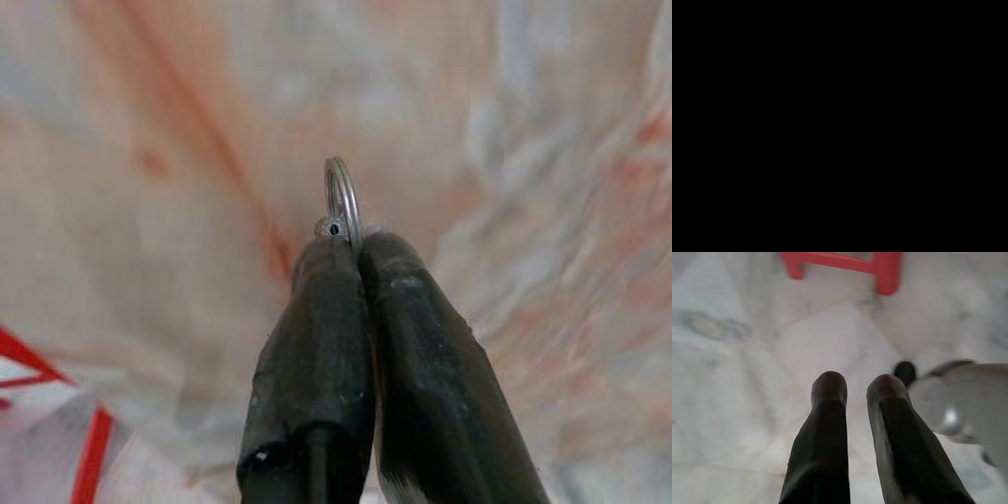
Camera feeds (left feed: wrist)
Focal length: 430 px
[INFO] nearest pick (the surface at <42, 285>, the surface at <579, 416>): The surface at <42, 285>.
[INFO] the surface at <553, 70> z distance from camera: 6.0 inches.
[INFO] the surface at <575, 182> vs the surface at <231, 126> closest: The surface at <231, 126>.
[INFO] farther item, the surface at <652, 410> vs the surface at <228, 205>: The surface at <652, 410>.
